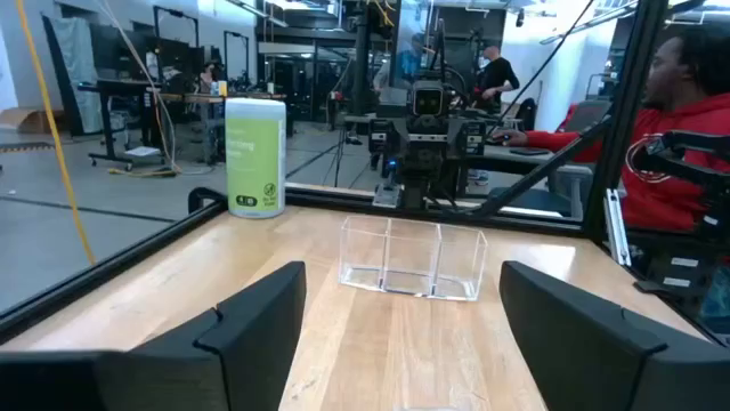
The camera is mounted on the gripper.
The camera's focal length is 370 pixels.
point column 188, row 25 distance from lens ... 15.2 feet.
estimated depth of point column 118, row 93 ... 13.4 feet.
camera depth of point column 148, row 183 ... 12.2 feet.
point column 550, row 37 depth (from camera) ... 14.3 feet.
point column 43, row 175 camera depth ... 12.2 feet.
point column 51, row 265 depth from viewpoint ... 6.9 feet.
